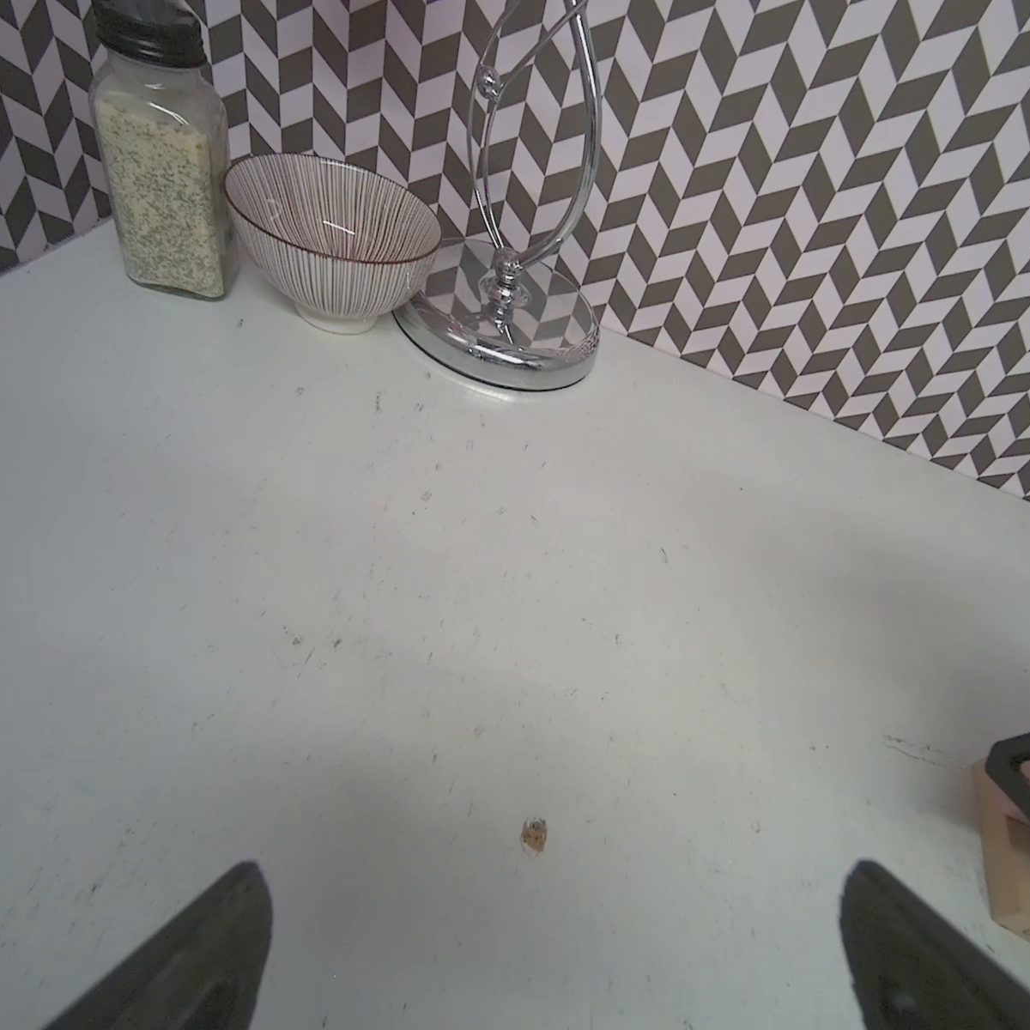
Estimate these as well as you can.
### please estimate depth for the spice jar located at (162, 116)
272 mm.

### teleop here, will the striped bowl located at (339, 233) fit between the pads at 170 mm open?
Yes.

